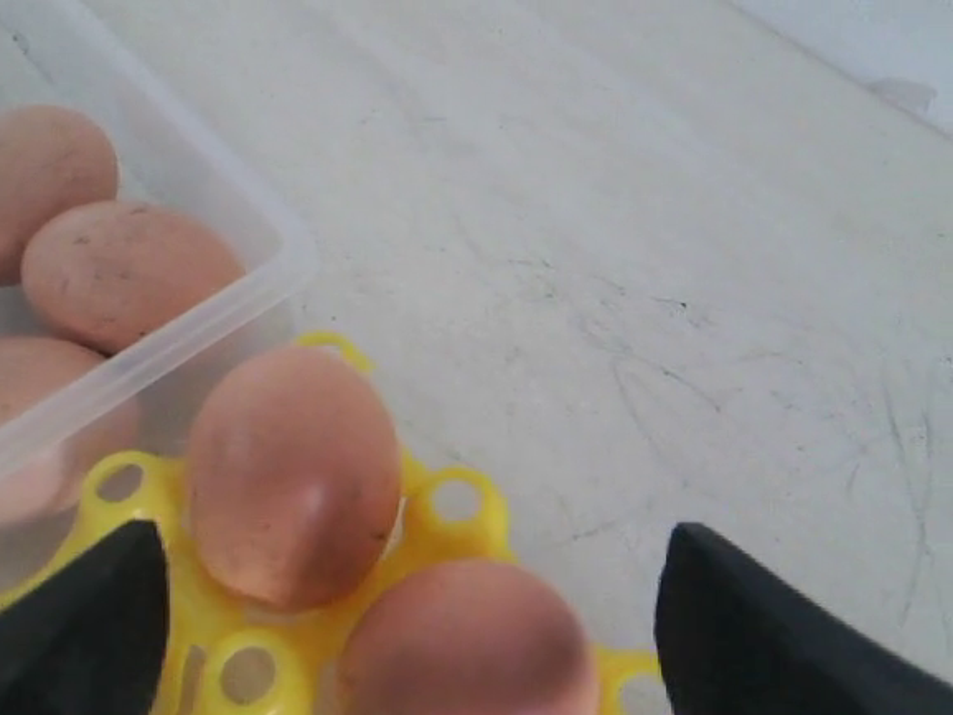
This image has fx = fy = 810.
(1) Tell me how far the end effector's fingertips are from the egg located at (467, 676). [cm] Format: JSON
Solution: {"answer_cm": 1.7}
